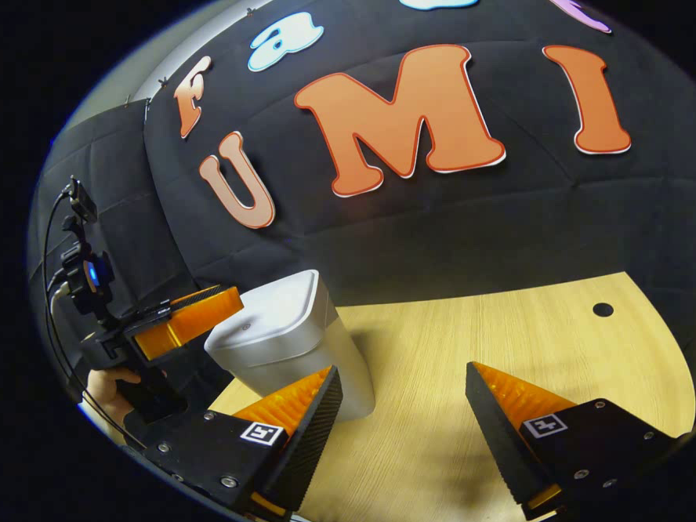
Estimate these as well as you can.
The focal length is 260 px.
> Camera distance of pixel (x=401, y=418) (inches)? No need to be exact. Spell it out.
Fifteen inches
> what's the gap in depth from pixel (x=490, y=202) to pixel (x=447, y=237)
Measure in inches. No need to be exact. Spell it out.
Three inches
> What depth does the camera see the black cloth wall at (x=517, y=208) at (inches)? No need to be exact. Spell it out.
Sixteen inches
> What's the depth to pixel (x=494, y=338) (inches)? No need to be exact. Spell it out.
Eighteen inches
